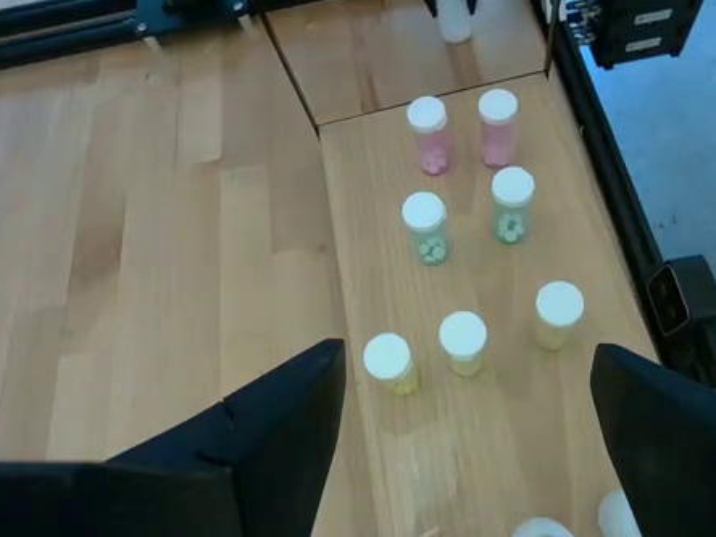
Q: i need the depth for pixel (537, 245)
Answer in cm. Just the number.
A: 36.5
Q: i need the depth for pixel (57, 7)
Answer in cm. Just the number.
A: 64.5
Q: i need the depth for pixel (131, 410)
Answer in cm. Just the number.
A: 43.6
